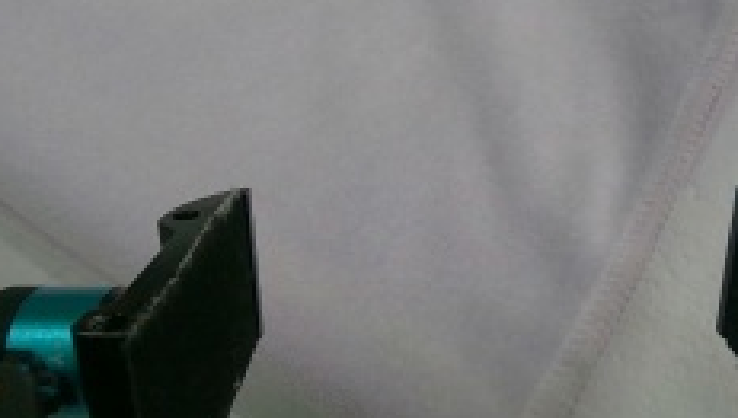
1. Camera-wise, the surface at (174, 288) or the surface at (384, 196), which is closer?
the surface at (174, 288)
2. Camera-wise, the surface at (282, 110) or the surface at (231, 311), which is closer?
the surface at (231, 311)
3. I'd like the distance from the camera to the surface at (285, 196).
18.2 cm
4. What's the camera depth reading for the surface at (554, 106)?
19.2 cm
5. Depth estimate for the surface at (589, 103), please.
19.1 cm
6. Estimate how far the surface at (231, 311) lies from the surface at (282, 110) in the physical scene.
11.8 cm
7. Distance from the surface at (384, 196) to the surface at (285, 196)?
2.6 cm
